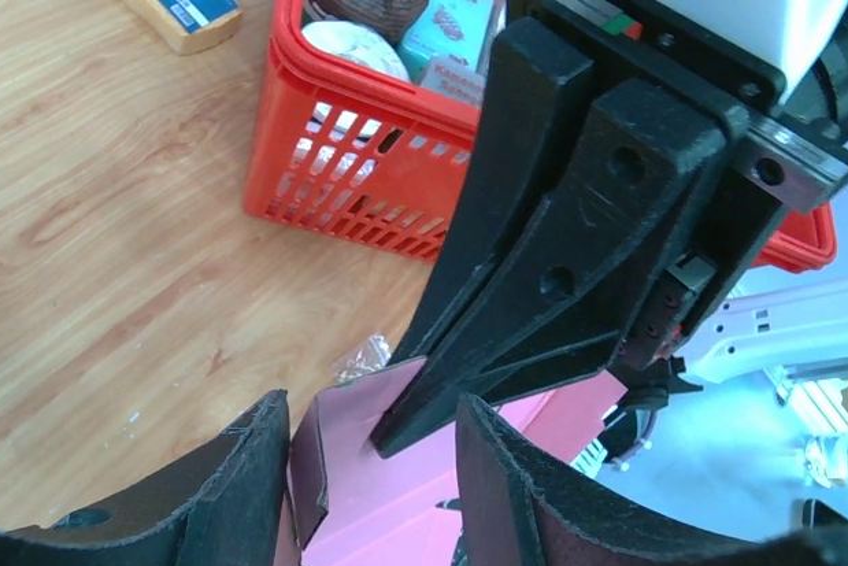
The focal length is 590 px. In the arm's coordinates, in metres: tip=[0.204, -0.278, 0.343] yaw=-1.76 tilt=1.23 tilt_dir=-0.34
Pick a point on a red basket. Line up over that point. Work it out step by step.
Red basket: at (365, 188)
Going straight down, the gripper lands at: (350, 412)
Gap right in the picture ≈ 0.083 m
Gap up in the picture ≈ 0.199 m
Picture right, in the arm's axes = (cos(yaw), sin(yaw)) = (cos(-1.76), sin(-1.76)) = (-0.188, -0.982)
Picture up, in the arm's axes = (-sin(yaw), cos(yaw)) = (0.982, -0.188)
Move = gap right × picture right + gap up × picture up = 0.083 × (-0.188, -0.982) + 0.199 × (0.982, -0.188) = (0.180, -0.119) m
Goal = tip + move = (0.204, -0.278) + (0.180, -0.119) = (0.384, -0.397) m
Length of the move = √(0.180² + (-0.119)²) = 0.216 m
Lined up already (within 0.02 m)? 0.216 ≥ 0.02, so no
